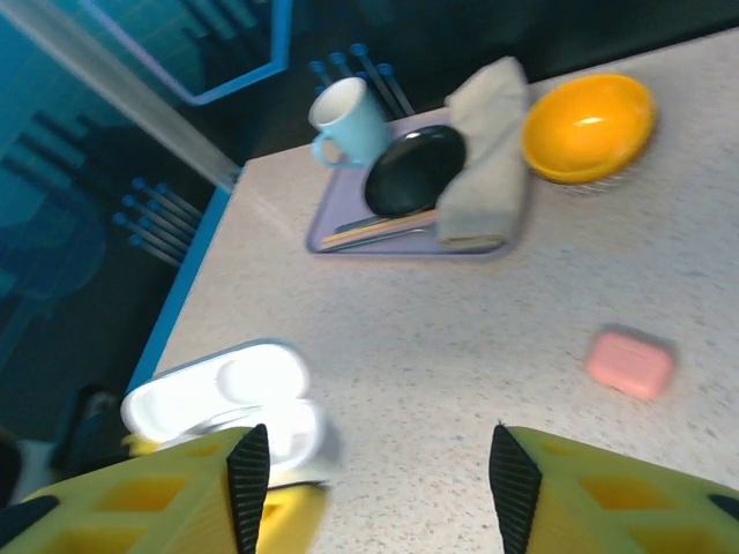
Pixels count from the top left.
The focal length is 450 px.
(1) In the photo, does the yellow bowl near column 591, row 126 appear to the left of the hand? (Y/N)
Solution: N
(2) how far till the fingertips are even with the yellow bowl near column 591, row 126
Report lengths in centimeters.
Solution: 39.3 cm
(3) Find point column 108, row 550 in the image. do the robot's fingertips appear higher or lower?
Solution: higher
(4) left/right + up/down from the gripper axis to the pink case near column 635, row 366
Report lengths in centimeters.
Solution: 20.2 cm to the right and 13.9 cm down
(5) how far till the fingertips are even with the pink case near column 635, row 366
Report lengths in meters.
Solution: 0.214 m
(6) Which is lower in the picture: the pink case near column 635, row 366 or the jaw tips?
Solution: the jaw tips
